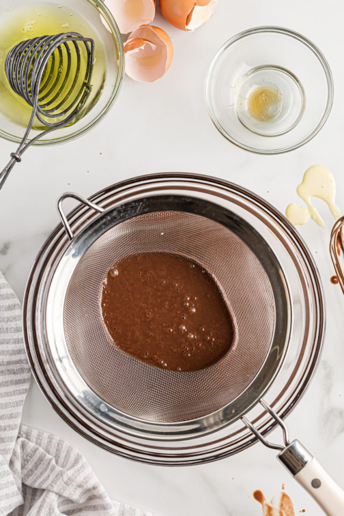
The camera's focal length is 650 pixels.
- Teleop here, how wide is the cracked eggshell half located at [148, 54] so I can set the jaws (mm)?
- 43 millimeters
- I'd like to know the width of the small glass bowl located at [269, 89]. I need it in mm.
- 101 millimeters
- For the log: distance between the small glass bowl located at [269, 89] and the cracked eggshell half located at [148, 54] (mm)?
- 102 millimeters
